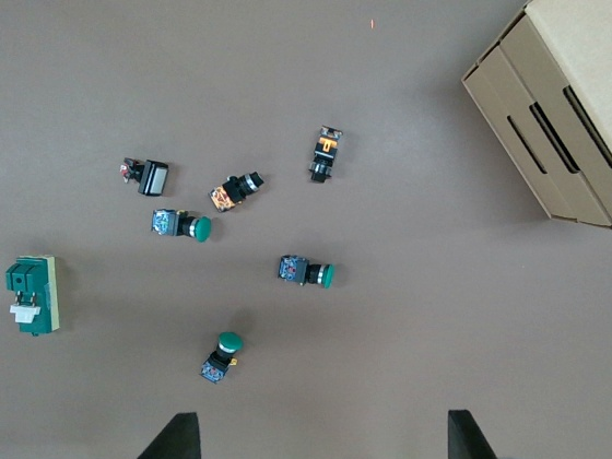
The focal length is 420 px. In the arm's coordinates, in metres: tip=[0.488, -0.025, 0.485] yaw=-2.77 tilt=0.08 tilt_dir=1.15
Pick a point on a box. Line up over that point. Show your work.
Box: pixel (584, 87)
Going straight down, the gripper lands at: (360, 248)
Gap right in the picture ≈ 0.200 m
Gap up in the picture ≈ 0.171 m
Picture right, in the arm's axes = (cos(yaw), sin(yaw)) = (cos(-2.77), sin(-2.77)) = (-0.932, -0.363)
Picture up, in the arm's axes = (-sin(yaw), cos(yaw)) = (0.363, -0.932)
Move = gap right × picture right + gap up × picture up = 0.200 × (-0.932, -0.363) + 0.171 × (0.363, -0.932) = (-0.124, -0.232) m
Goal = tip + move = (0.488, -0.025) + (-0.124, -0.232) = (0.364, -0.257) m
Length of the move = √((-0.124)² + (-0.232)²) = 0.263 m
Lined up to begin with (within 0.02 m)? 0.263 ≥ 0.02, so no
